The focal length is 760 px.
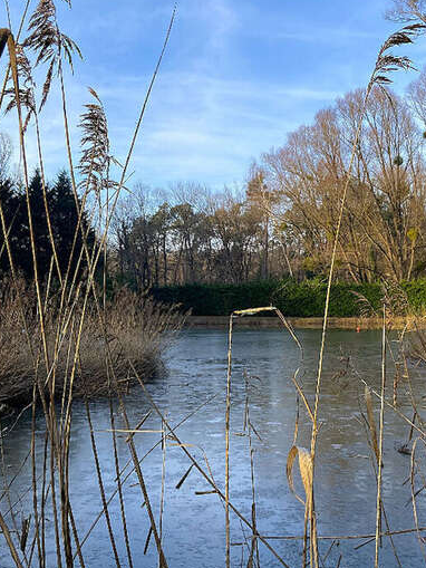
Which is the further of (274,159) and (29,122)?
(274,159)

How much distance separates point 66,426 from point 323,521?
7.84 feet

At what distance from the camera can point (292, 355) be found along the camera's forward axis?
40.3 feet

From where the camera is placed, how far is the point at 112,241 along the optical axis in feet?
99.9

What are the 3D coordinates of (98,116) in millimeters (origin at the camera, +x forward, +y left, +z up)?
(1840, 276, 404)

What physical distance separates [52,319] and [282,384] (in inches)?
122

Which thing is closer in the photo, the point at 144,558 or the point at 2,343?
the point at 144,558

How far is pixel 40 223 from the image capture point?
55.2 feet

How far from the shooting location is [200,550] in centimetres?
315

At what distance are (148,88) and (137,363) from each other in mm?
7833

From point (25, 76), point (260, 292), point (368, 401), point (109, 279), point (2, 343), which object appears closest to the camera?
point (368, 401)

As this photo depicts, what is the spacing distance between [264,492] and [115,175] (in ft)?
8.23

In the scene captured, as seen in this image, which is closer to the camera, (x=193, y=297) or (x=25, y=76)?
(x=25, y=76)

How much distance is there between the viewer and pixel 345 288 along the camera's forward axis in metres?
22.3

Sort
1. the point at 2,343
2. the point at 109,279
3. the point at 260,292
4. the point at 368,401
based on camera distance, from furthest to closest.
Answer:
the point at 260,292, the point at 109,279, the point at 2,343, the point at 368,401

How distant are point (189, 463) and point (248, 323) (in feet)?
54.2

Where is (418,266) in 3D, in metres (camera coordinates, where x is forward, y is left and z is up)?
(26.00, -7.07, 0.61)

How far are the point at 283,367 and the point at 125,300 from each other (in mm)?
2458

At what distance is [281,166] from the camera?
87.3 ft

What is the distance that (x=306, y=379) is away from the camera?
918 cm

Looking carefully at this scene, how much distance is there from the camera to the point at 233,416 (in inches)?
253

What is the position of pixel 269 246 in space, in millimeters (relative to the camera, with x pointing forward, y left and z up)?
(33321, -2474, 1665)

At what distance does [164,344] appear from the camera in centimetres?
1008
